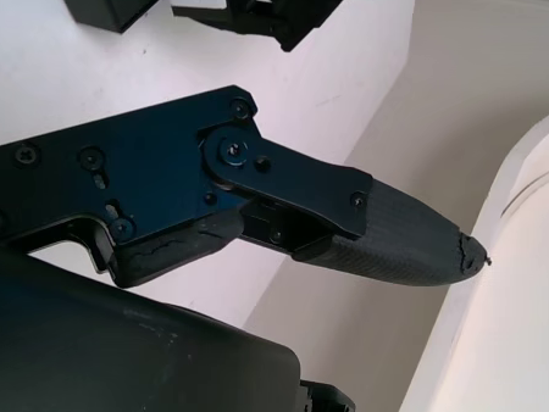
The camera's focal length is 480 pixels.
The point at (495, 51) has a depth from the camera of 131.5 cm.
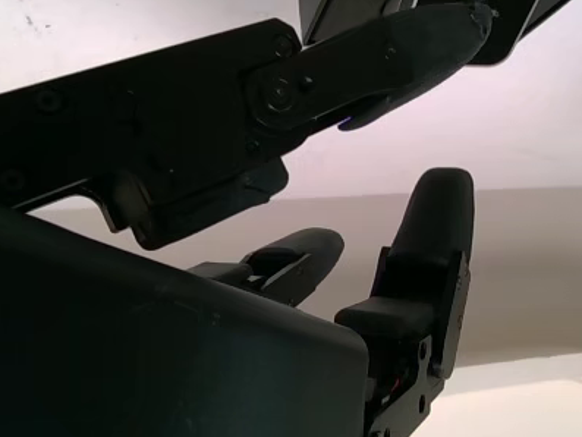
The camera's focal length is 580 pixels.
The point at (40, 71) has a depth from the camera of 31.0 cm.
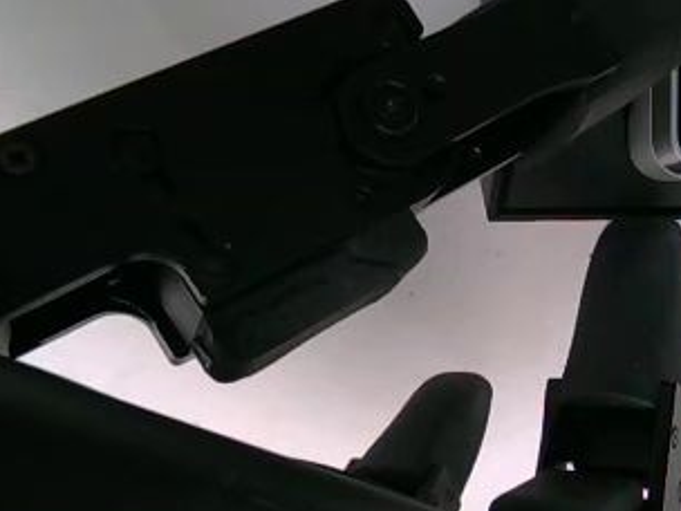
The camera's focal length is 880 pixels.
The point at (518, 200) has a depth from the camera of 17.1 cm.
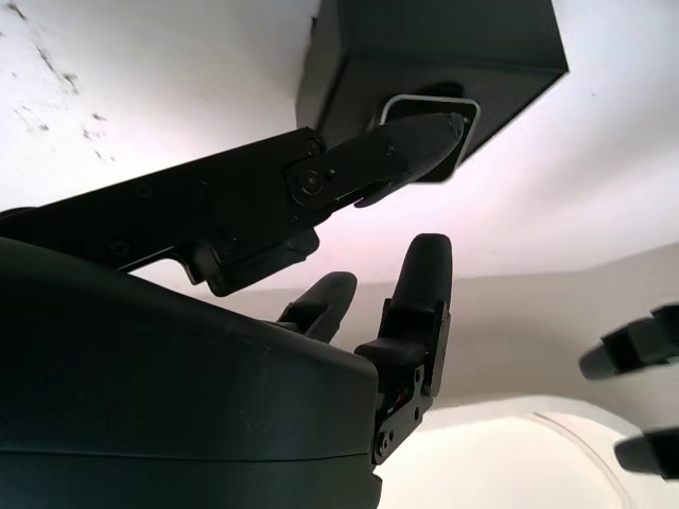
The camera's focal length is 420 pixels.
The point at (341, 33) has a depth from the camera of 13.1 cm.
